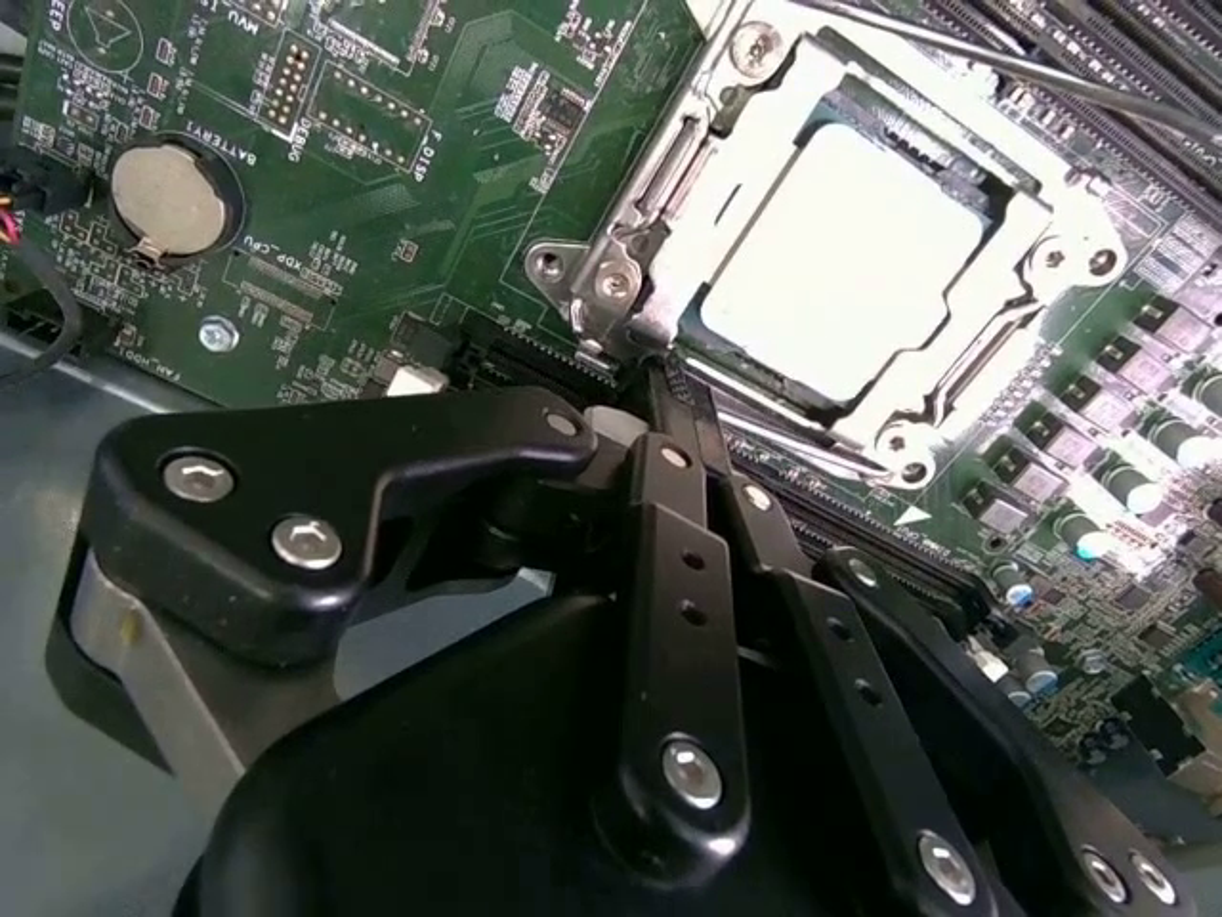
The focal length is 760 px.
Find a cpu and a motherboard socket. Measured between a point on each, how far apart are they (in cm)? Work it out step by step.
Cpu: pixel (850, 268), depth ≈ 14.3 cm
Motherboard socket: pixel (673, 182), depth ≈ 13.7 cm
Difference across the image ≈ 3.7 cm
Depth difference = 14.3 − 13.7 = 0.6 cm
Total distance = √(difference across the image² + depth difference²) = √(3.7² + 0.6²) = 3.7 cm
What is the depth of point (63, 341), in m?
0.138
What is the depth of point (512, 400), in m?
0.114
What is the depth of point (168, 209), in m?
0.138
